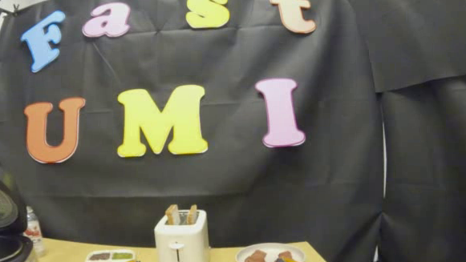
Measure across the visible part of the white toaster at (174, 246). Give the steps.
Real span ≈ 13.6 cm
Edges: (156, 249), (209, 242)
Span in the image = sqrt((209 - 156)^2 + (249 - 242)^2) = 53 px
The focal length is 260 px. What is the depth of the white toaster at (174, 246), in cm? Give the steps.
Depth = focal length * real span / span in the image = 260 * 13.6 / 53 = 66.7 cm
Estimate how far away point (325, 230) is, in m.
0.923
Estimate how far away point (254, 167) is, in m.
0.943
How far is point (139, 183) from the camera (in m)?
0.976
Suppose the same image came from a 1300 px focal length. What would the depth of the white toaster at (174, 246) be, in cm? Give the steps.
Depth = focal length * real span / span in the image = 1300 * 13.6 / 53 = 333.6 cm
